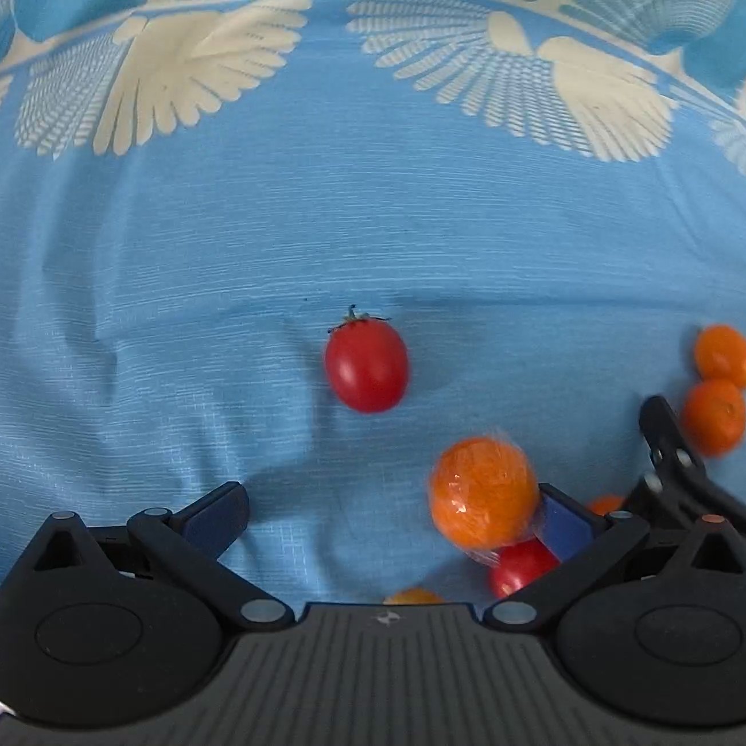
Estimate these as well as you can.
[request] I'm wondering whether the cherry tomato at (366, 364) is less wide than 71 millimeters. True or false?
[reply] true
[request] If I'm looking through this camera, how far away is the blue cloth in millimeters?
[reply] 172
